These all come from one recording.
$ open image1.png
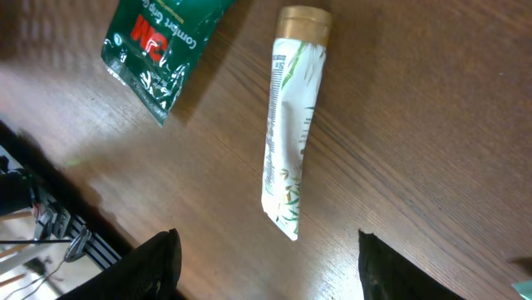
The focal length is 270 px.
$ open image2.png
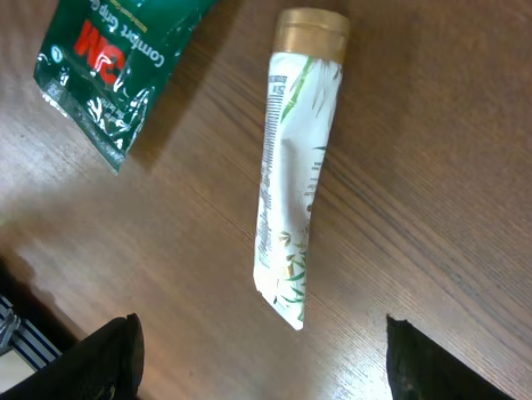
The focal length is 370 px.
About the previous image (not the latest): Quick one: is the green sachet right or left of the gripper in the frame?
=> Left
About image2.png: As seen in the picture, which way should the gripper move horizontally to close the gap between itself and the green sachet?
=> Left
